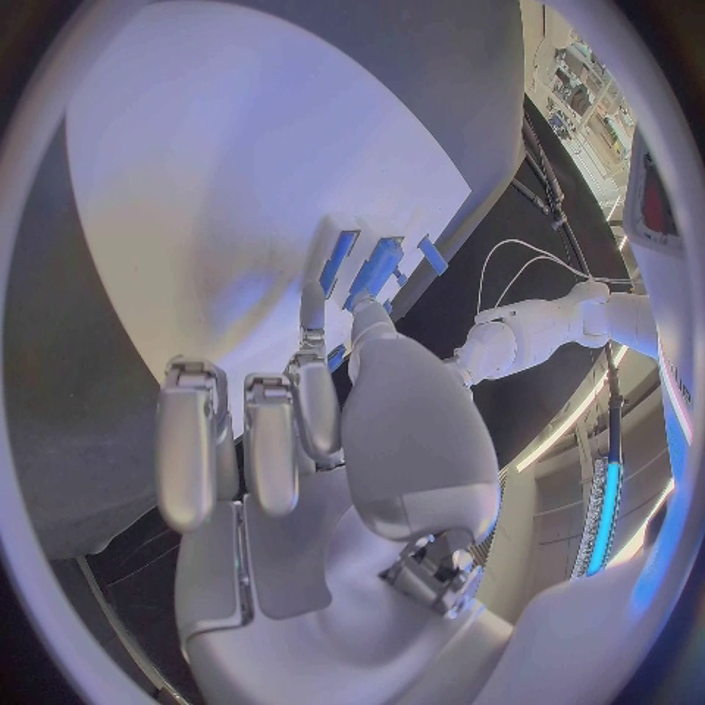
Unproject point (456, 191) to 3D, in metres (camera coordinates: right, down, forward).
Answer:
(0.144, -0.167, 0.202)

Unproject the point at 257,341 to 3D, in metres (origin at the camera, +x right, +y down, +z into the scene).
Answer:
(-0.071, -0.007, 0.152)

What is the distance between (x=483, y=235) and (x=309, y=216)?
0.733 meters

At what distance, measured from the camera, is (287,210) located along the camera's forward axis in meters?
0.085

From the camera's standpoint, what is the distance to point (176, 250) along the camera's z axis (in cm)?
5.7

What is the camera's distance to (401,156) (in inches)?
4.04

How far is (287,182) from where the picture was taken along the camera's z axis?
0.073 meters

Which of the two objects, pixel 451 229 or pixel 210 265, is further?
pixel 451 229

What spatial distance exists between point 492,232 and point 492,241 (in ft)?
0.082

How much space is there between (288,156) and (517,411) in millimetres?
1229

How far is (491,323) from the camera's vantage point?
31.2cm

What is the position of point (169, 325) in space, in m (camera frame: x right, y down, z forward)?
(-0.087, -0.010, 0.075)

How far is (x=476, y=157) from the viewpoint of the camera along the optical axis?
16.5 centimetres

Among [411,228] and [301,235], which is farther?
[411,228]

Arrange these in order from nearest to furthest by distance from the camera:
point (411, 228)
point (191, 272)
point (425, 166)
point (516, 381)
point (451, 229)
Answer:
point (191, 272)
point (425, 166)
point (411, 228)
point (451, 229)
point (516, 381)

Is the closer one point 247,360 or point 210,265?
point 210,265

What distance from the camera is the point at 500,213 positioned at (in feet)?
1.599

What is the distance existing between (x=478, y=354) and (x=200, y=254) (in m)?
0.392

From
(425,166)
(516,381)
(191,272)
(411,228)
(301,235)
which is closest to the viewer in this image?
(191,272)

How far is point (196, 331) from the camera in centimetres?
9.3

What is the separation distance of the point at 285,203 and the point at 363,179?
5.1 cm

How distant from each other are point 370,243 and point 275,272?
6.8 centimetres

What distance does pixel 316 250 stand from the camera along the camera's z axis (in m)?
0.121
